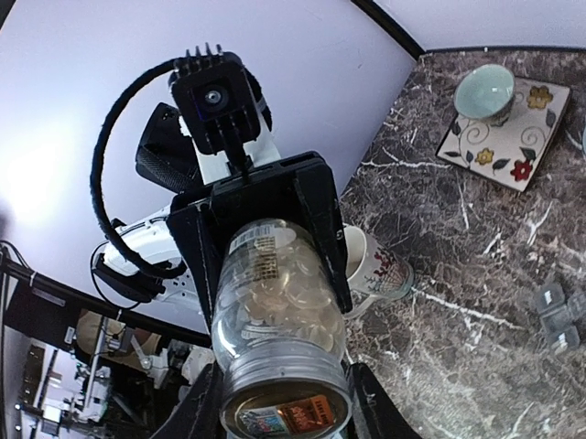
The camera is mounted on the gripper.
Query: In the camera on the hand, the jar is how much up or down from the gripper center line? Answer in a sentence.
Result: In the end effector frame, the vertical misalignment between the approach axis and the jar is 18 mm up.
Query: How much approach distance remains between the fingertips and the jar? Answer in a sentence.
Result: The approach depth from the fingertips to the jar is about 8 mm.
